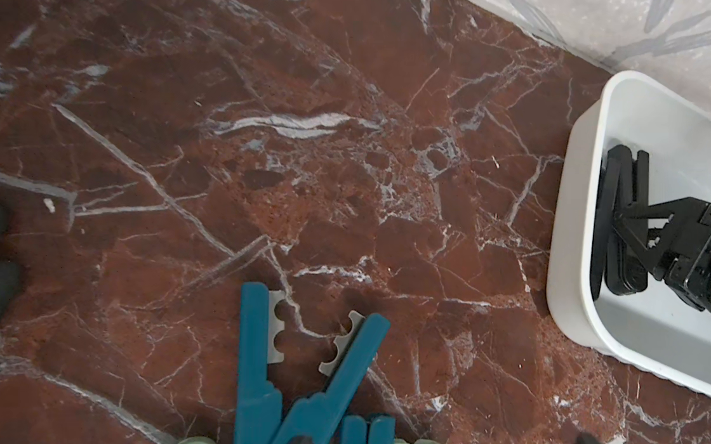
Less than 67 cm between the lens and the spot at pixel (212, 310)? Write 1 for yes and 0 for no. 1
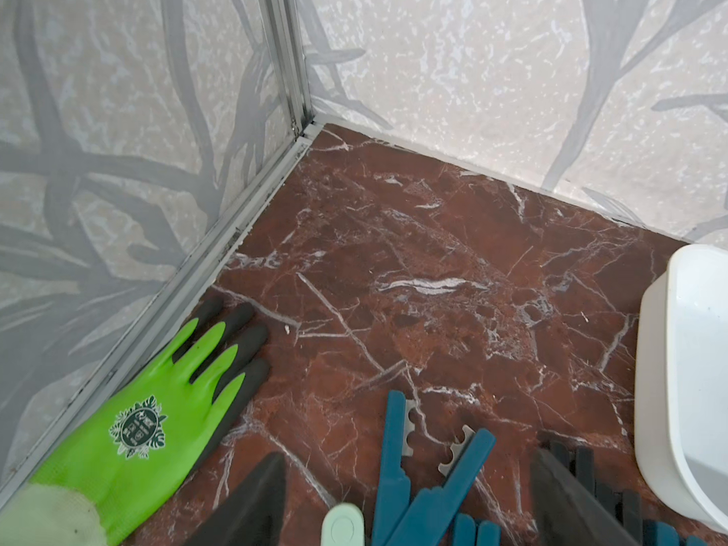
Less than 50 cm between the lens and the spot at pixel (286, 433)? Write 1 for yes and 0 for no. 1
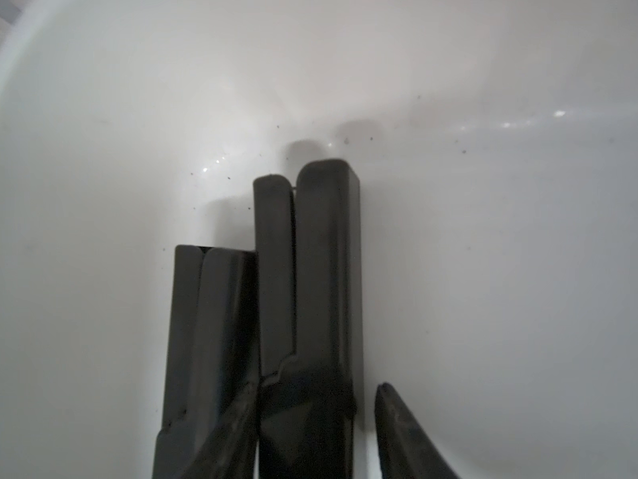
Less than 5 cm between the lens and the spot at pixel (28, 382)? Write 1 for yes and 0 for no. 0
